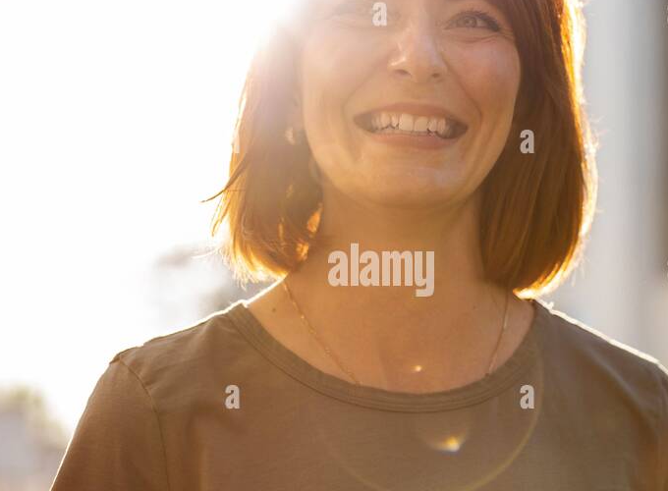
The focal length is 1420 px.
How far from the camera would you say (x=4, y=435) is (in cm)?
7948

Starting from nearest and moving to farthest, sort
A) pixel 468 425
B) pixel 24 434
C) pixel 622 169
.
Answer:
pixel 468 425, pixel 622 169, pixel 24 434

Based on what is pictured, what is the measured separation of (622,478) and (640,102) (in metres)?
37.0

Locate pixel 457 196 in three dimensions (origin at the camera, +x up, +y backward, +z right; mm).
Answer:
(73, -2142, 186)

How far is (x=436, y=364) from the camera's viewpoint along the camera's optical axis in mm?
2158

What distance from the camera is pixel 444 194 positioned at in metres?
2.11

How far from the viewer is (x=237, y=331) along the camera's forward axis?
213 centimetres

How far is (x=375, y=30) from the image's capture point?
7.00 ft

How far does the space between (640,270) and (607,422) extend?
35.8 meters

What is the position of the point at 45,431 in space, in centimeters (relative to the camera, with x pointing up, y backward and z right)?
(-777, -5921, -1202)

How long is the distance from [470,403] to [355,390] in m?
0.18

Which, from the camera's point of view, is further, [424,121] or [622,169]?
[622,169]

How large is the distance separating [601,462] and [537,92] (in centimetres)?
60

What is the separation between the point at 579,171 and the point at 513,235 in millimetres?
191

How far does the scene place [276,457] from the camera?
201cm

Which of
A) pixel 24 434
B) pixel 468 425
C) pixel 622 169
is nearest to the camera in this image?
pixel 468 425

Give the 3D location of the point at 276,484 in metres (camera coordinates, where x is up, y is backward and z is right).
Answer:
(-0.34, -2.00, -0.08)

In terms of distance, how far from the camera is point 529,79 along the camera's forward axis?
88.9 inches

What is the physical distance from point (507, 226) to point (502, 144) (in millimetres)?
196

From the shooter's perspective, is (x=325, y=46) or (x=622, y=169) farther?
(x=622, y=169)

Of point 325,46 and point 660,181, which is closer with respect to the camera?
point 325,46

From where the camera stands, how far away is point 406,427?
6.76ft

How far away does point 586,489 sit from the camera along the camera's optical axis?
2.10 m
